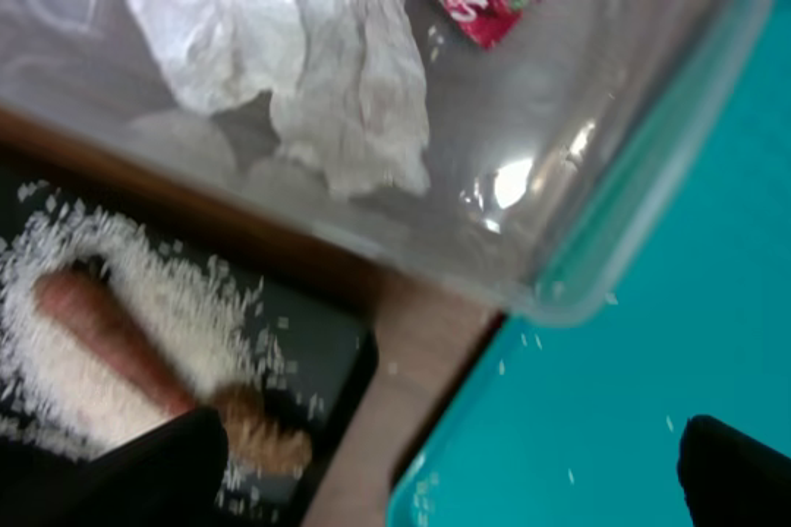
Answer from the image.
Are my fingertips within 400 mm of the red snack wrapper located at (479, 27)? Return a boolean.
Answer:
true
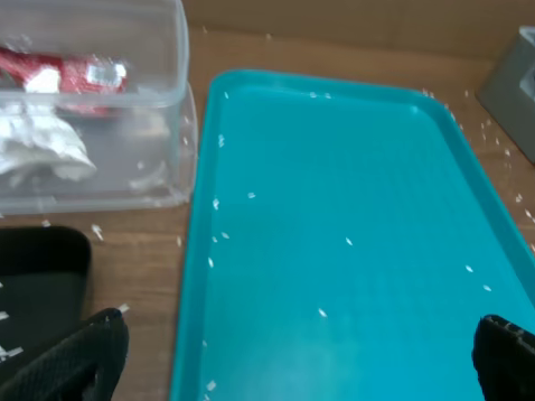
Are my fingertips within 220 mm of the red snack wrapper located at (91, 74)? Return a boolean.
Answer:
false
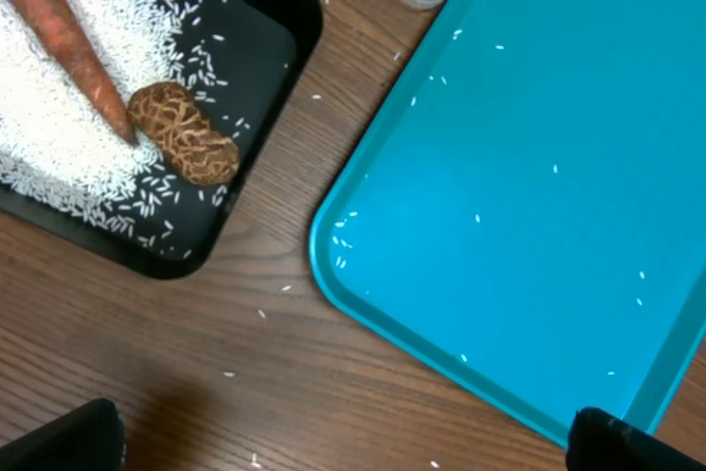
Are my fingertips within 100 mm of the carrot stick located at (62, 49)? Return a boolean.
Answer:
false
